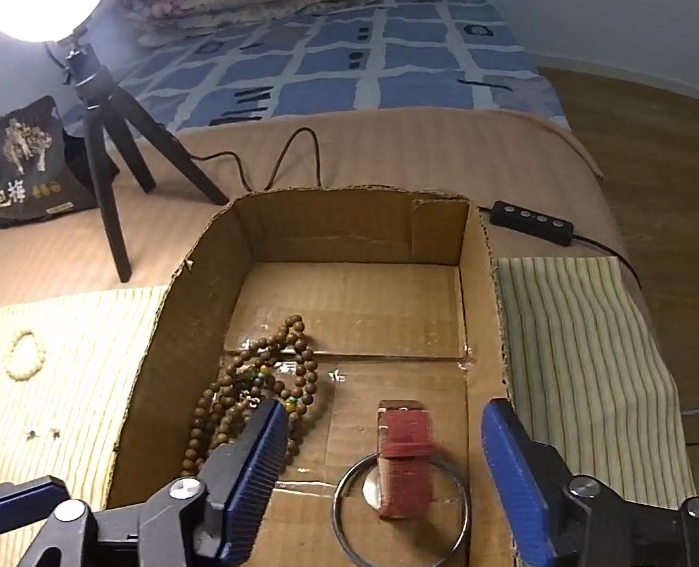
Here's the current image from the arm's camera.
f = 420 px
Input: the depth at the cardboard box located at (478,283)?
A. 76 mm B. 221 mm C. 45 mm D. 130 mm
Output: B
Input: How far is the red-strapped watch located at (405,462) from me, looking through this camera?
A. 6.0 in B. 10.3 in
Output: A
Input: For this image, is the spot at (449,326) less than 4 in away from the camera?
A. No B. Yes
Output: A
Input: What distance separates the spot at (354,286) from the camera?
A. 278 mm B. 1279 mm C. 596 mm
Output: A
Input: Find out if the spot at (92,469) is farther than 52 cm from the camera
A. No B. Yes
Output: A
